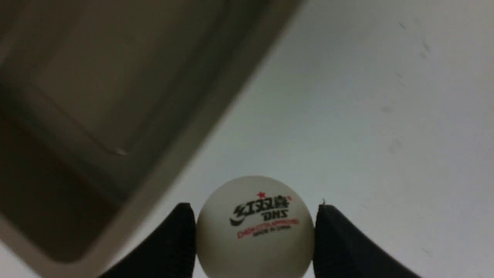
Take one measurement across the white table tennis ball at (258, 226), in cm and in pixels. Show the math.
Real size ≈ 3.6 cm
Opposite edges: (196, 226), (313, 226)
Size in pixels = 313 - 196 = 117 px
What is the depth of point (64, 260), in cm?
20.7
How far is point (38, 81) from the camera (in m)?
0.288
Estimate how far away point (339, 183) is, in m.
0.277
